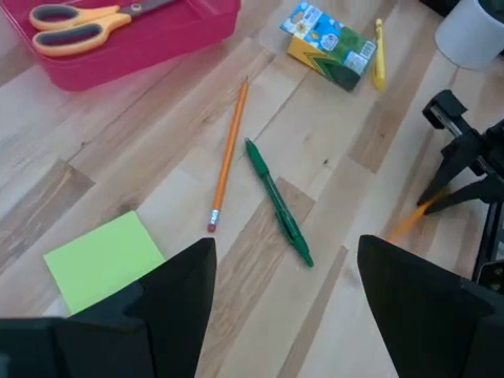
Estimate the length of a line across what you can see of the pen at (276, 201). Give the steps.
True size ≈ 14.4 cm
Opposite edges: (245, 139), (309, 266)
Size in the image = √((309 - 245)² + (266 - 139)²) = 142 px
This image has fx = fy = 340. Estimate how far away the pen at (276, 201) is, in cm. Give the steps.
Depth = focal length · true size / size in the image = 340 · 14.4 / 142 = 34.5 cm
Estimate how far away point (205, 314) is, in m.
0.092
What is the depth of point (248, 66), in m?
0.411
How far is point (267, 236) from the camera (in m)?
0.327
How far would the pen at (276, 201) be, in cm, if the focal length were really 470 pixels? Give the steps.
Depth = focal length · true size / size in the image = 470 · 14.4 / 142 = 47.7 cm
